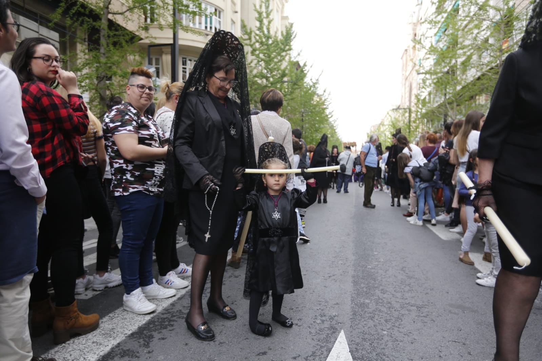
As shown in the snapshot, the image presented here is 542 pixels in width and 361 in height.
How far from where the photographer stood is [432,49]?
18.3 meters

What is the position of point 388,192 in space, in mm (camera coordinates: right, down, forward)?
(5027, 527, 17766)

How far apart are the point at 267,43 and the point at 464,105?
1123 centimetres

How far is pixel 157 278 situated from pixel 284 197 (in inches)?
78.7

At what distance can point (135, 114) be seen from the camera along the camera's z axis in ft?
11.6

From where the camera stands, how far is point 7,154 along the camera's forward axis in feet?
6.65

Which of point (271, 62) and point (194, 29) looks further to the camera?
point (271, 62)

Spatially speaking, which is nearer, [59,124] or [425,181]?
[59,124]

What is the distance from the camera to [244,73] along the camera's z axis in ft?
11.3

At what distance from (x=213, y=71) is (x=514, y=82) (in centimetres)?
201

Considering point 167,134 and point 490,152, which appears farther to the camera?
point 167,134

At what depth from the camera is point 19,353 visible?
2.13m

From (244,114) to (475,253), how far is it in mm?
4382

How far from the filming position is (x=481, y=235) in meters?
7.39

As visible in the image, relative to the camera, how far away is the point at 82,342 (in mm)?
2963

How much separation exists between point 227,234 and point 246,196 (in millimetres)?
331

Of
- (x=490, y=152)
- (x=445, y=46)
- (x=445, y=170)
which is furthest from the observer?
(x=445, y=46)

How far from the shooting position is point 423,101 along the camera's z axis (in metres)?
24.3

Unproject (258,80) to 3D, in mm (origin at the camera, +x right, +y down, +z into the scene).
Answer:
(-734, -5861, 24391)

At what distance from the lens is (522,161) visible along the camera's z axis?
205 centimetres

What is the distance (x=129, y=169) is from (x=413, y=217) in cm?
716

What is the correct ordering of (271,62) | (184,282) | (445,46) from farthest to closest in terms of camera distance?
(271,62) > (445,46) > (184,282)

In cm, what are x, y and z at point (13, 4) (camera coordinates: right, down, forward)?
(-732, -500, 1184)
